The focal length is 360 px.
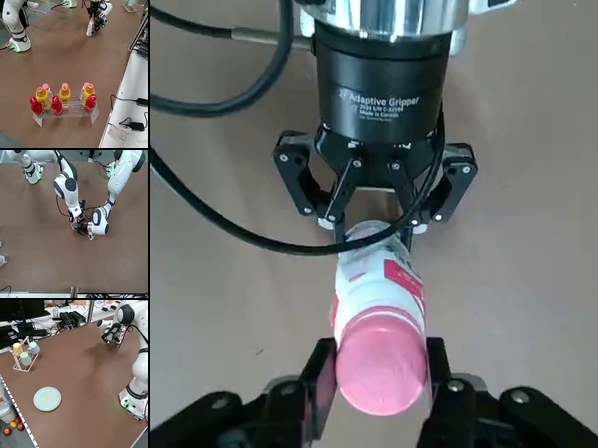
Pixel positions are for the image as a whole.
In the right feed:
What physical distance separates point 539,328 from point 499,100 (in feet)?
0.74

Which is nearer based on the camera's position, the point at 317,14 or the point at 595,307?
the point at 317,14

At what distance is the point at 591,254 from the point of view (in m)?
0.34

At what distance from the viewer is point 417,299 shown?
18.0cm

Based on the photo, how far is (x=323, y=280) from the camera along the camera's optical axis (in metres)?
0.35

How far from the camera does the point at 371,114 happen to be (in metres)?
0.20

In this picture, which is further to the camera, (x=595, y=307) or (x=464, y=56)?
(x=595, y=307)

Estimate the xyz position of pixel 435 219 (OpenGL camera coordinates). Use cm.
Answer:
(4.9, 0.3, -28.3)

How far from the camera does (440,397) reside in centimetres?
10.0

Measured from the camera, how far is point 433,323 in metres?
0.35

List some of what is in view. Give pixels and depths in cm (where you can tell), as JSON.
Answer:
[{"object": "pink cap", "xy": [383, 369], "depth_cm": 14.4}, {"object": "black cable", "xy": [289, 249]}]

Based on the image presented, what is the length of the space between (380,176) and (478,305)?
6.93 inches

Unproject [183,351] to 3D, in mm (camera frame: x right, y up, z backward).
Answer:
(-185, -124, -365)

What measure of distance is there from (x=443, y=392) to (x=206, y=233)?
30.6 centimetres

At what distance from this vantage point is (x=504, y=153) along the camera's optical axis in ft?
1.08

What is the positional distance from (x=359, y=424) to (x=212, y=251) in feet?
0.73

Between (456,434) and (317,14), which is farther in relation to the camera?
(317,14)

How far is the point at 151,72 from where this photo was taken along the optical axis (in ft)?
1.10
